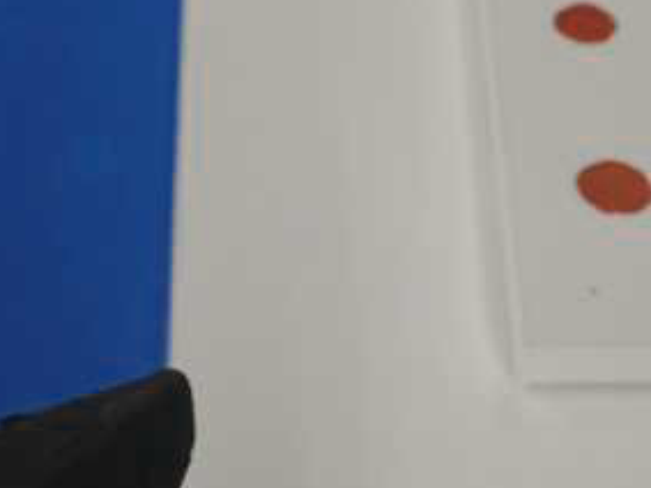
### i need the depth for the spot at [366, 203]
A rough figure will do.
15 inches from the camera.

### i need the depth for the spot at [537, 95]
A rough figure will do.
15 inches from the camera.

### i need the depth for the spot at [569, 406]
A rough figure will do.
13 inches from the camera.

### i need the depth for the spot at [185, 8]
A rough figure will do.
17 inches from the camera.

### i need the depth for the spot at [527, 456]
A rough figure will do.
13 inches from the camera.

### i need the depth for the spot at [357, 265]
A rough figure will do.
15 inches from the camera.

